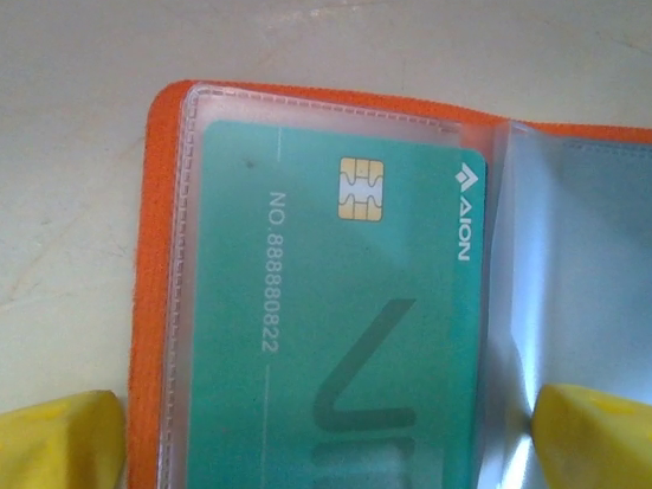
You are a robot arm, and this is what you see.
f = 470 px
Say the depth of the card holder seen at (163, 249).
8.1 centimetres.
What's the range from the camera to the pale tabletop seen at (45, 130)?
It's roughly 9.3 centimetres from the lens.
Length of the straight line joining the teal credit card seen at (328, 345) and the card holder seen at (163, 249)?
Approximately 3.4 centimetres.
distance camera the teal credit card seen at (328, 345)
Estimated at 8.4 centimetres.
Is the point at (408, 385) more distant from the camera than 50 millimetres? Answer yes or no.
Yes.
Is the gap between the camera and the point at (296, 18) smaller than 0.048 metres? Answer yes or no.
No.
